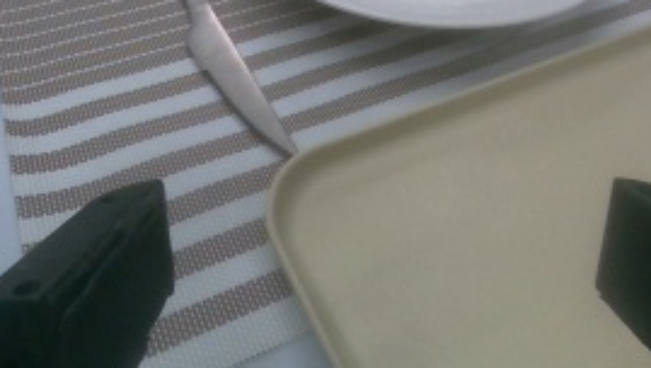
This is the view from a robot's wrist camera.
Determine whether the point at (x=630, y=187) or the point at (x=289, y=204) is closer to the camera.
That would be the point at (x=630, y=187).
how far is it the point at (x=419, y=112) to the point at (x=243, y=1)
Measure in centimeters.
~12.9 centimeters
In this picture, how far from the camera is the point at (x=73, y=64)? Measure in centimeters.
25.3 centimeters, roughly.
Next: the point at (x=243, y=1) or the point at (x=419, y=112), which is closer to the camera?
Going with the point at (x=419, y=112).
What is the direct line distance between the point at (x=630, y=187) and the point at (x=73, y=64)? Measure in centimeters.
About 24.7 centimeters.
